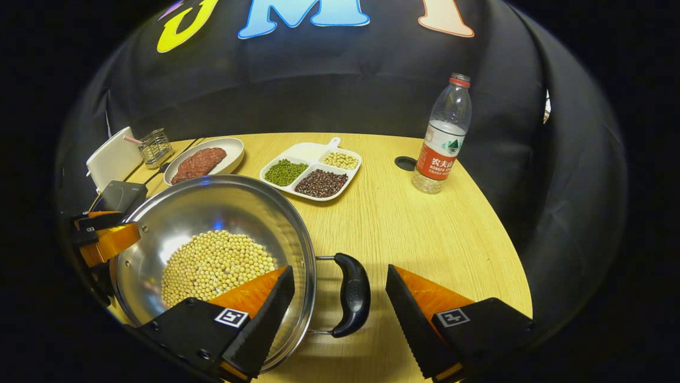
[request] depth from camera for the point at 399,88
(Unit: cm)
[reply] I'd estimate 42.3 cm.
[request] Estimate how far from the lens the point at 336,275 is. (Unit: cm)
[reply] The camera is 20.3 cm from the point at 336,275.
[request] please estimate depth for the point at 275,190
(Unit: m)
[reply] Depth: 0.200 m.
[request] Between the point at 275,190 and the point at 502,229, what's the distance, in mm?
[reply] Approximately 363 mm.
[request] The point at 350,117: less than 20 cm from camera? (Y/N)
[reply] N.
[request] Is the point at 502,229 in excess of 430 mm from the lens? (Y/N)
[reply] N.
